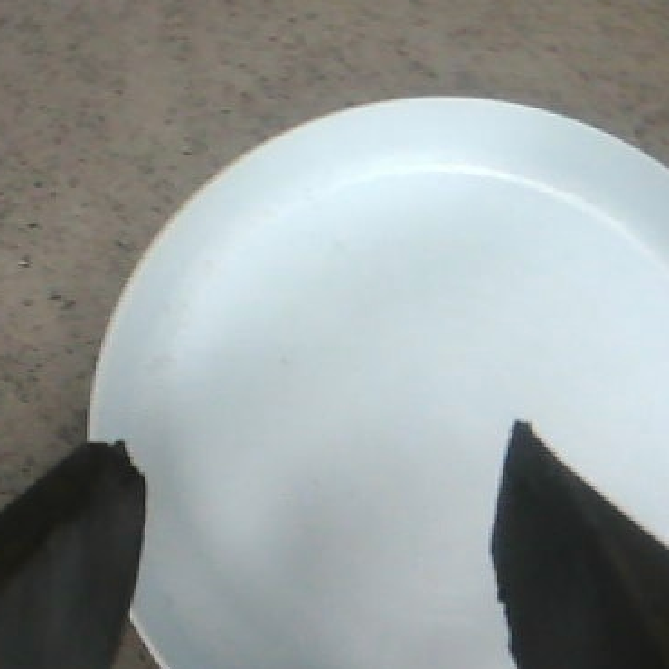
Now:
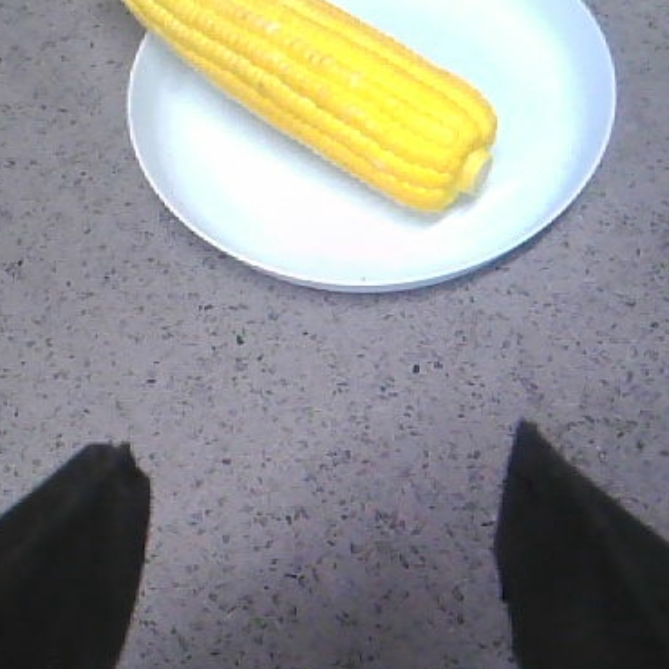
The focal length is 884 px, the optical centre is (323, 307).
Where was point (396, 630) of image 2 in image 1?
out of view
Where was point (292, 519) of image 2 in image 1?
out of view
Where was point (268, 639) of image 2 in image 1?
out of view
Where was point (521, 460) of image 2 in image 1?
on the gripper
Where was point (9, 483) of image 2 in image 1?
out of view
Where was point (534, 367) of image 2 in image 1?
out of view
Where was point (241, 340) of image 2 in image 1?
out of view
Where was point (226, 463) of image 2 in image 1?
out of view
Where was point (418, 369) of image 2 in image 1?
out of view
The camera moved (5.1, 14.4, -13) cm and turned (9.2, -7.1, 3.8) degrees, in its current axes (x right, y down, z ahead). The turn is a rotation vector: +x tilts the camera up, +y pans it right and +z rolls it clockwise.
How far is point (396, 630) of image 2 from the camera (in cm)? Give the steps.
Same point in image 1: out of view, so can't triangulate
Estimated depth: about 25.9 cm
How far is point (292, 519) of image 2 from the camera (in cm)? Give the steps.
Same point in image 1: out of view, so can't triangulate
Estimated depth: about 27.7 cm
